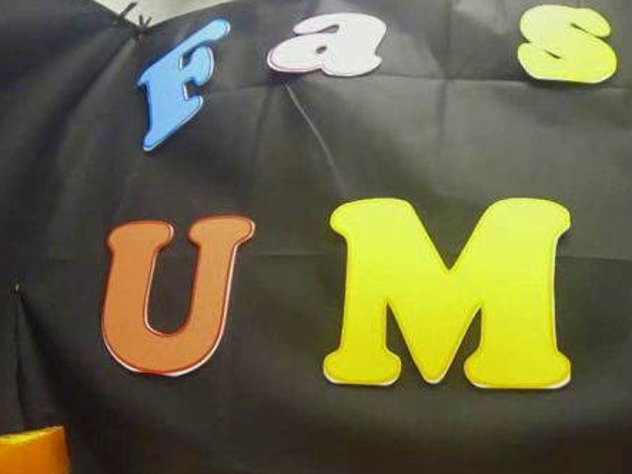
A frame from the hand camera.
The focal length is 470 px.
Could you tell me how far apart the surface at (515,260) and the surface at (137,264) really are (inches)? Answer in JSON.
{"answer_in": 26.7}
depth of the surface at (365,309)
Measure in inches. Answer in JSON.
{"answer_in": 26.3}
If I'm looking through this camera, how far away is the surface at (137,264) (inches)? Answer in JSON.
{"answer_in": 33.2}
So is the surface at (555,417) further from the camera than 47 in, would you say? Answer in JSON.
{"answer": false}
